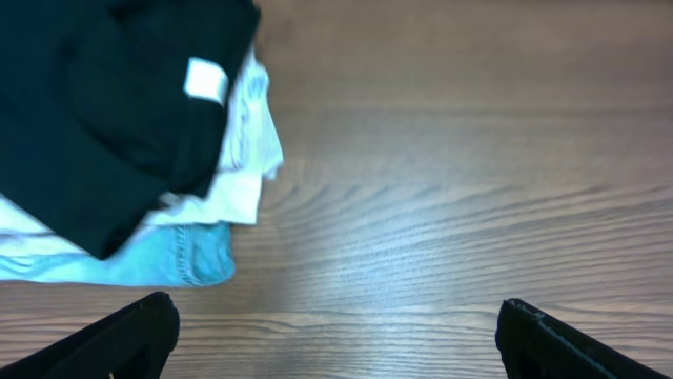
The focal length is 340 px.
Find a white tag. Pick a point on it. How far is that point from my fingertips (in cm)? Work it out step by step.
Where the fingertips would meet: at (334, 311), depth ≈ 9.5 cm
White tag: at (206, 80), depth ≈ 26.3 cm
Forward = object depth - fingertip depth = 26.3 - 9.5 = 16.8 cm
Right of the fingertips ≈ -10.0 cm
Down from the fingertips ≈ -11.9 cm
Straight-line distance = √(forward² + right² + down²) = √(16.8² + (-10.0)² + (-11.9)²) = 22.9 cm
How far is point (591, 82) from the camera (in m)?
0.405
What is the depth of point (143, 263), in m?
0.282
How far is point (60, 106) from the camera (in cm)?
23.5
